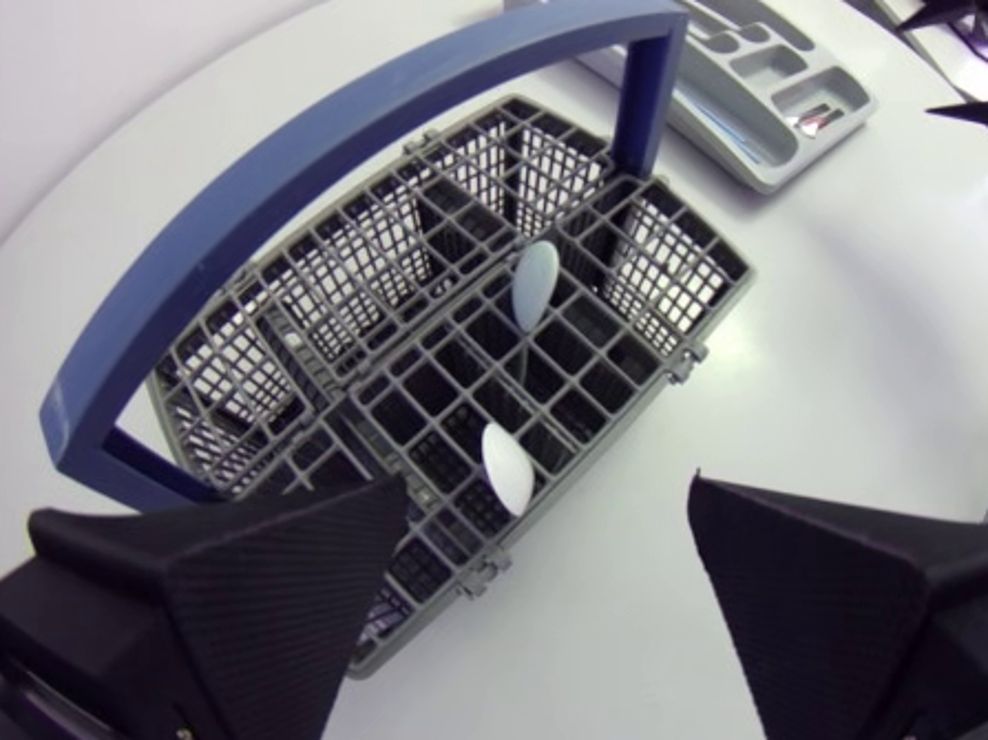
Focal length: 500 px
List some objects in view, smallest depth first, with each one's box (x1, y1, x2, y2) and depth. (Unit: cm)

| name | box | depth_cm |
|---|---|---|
| white spoon | [482, 422, 535, 517] | 13.1 |
| white spoon | [511, 241, 559, 382] | 15.7 |
| gray dishwasher cutlery basket | [146, 97, 749, 676] | 16.9 |

